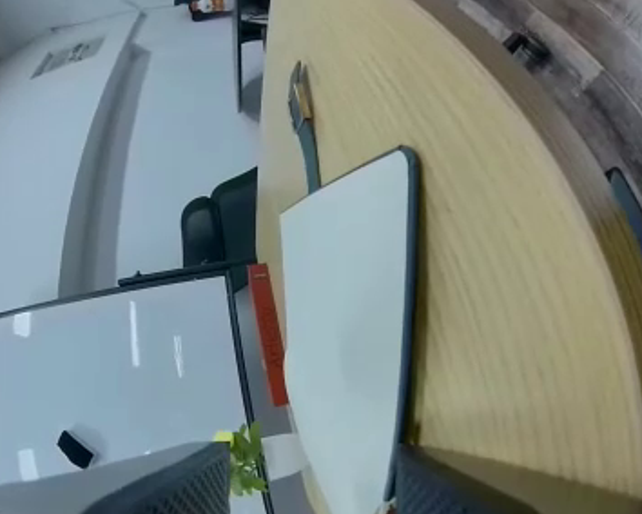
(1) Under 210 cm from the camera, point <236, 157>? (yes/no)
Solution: Yes.
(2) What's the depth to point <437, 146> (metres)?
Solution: 0.080 m, roughly.
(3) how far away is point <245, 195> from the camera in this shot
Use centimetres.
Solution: 111.7 cm from the camera.
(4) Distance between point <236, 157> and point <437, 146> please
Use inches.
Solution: The distance is about 56.9 in.
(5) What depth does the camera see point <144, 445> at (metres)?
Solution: It's 0.509 m away.
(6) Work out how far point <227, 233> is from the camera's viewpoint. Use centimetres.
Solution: Maybe 104.9 cm.
